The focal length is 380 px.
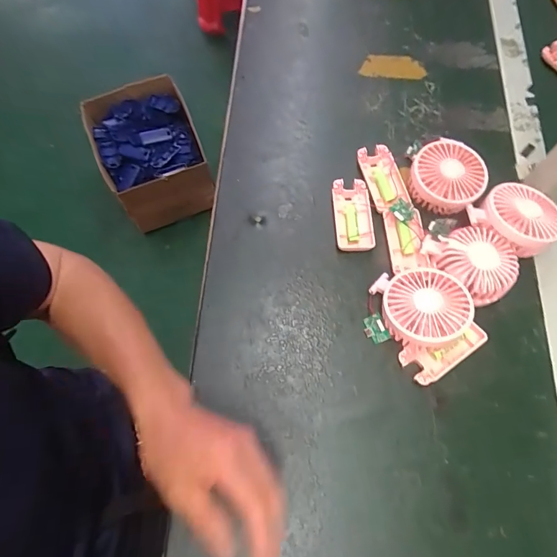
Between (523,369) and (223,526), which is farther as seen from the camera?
(523,369)

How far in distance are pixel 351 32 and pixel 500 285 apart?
1.516ft

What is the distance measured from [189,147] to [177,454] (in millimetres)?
1020

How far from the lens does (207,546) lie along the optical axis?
280mm

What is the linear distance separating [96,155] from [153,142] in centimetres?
16.0

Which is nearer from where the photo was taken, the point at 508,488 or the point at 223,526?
the point at 223,526

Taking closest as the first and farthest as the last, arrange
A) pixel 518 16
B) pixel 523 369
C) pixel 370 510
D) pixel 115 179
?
pixel 370 510, pixel 523 369, pixel 518 16, pixel 115 179

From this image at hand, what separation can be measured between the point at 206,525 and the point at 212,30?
5.919 feet

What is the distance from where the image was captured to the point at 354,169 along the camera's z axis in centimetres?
50.7

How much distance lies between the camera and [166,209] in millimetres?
1164

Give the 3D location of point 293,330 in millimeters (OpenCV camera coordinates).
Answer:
(17, 59, 433)

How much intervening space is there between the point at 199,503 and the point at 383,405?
8.22 inches

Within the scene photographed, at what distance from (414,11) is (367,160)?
31.6 cm

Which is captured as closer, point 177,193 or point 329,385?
point 329,385

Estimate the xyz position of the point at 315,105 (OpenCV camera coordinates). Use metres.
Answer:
(0.053, -0.248, 0.547)

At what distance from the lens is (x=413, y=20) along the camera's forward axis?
61.3 centimetres

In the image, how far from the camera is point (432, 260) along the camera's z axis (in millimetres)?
449

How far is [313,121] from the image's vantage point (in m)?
0.535

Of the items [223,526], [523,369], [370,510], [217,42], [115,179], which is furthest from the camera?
[217,42]

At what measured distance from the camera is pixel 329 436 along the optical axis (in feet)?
1.291

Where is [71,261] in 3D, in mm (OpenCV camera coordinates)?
(-229, -19, 421)

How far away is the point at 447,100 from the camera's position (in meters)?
0.564

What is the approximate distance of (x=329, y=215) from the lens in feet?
1.564
